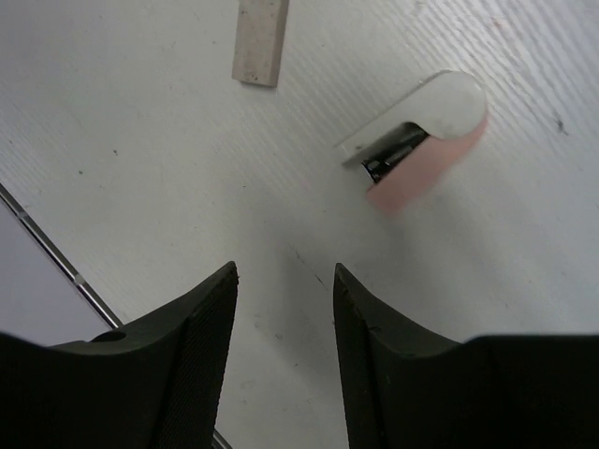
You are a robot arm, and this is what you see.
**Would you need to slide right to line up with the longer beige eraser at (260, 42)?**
no

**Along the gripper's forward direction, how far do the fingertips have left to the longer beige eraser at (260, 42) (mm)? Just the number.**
94

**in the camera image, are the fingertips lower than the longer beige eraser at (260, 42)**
yes

